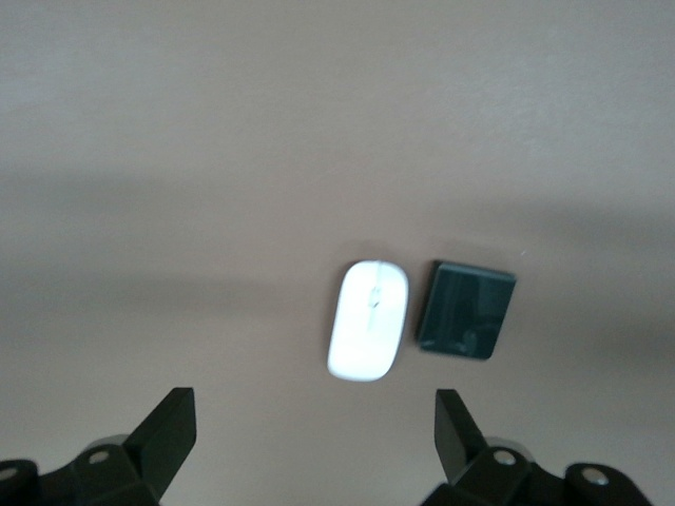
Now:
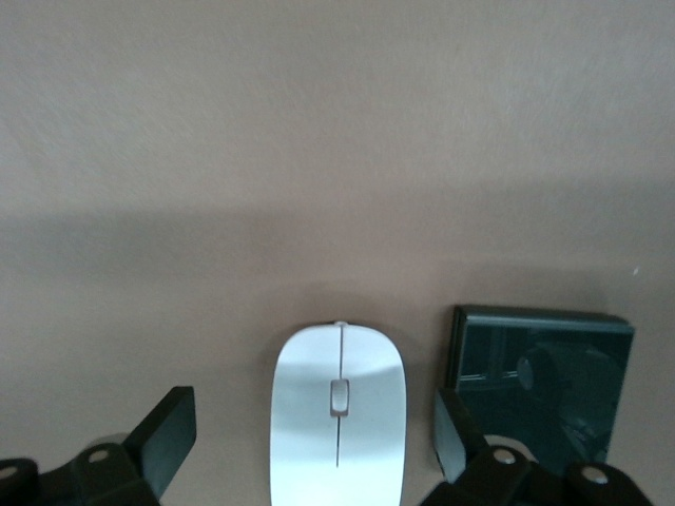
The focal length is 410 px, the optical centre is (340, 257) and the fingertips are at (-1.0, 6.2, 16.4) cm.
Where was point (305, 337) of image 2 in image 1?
[360, 266]
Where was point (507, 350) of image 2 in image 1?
[455, 292]
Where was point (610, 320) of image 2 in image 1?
[506, 275]
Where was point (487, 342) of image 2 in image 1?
[447, 282]
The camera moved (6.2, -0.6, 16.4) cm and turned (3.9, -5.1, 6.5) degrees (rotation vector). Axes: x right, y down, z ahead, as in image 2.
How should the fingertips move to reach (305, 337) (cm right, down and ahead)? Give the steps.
Same point in image 1: (360, 266)
Lens distortion: small
Corrected for the turn = (360, 266) rotated by (-3.9, 5.1, -6.5) degrees = (399, 290)
Shift in x = 399 - 305 = 94 px
Pixels from centre = 399 - 340 = 59 px
Depth = (focal length * move right - pixels from centre * move ahead) / shift = (410 * 6.2 - 59 * 16.4) / 94 = (2542 - 967.6) / 94 = 1574.4 / 94 = 16.7 cm
Right of the camera = (x - centre x) * depth / focal length = (305 - 340) * 16.7 / 410 = -1.4 cm
Down from the camera = (y - centre y) * depth / focal length = (337 - 257) * 16.7 / 410 = 3.3 cm
From the fingertips = (right, down, depth) - fingertips = (-1.4, 3.3, 16.7) - (-1.0, 6.2, 16.4) = (-0.4, -2.9, 0.3) cm
Would the fingertips close on that exact spot? no
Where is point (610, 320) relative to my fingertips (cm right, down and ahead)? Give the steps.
Same point in image 1: (506, 275)
Lens distortion: small
Corrected for the turn = (506, 275) rotated by (-3.9, 5.1, -6.5) degrees = (554, 282)
Shift in x = 554 - 610 = -56 px
Pixels from centre = 554 - 340 = 214 px
Depth = (focal length * move right - pixels from centre * move ahead) / shift = (410 * 6.2 - 214 * 16.4) / (-56) = (2542 - 3509.6) / (-56) = -967.6 / (-56) = 17.3 cm
Right of the camera = (x - centre x) * depth / focal length = (610 - 340) * 17.3 / 410 = 11.4 cm
Down from the camera = (y - centre y) * depth / focal length = (320 - 257) * 17.3 / 410 = 2.7 cm
From the fingertips = (right, down, depth) - fingertips = (11.4, 2.7, 17.3) - (-1.0, 6.2, 16.4) = (12.4, -3.5, 0.9) cm
Would the fingertips close on that exact spot? no
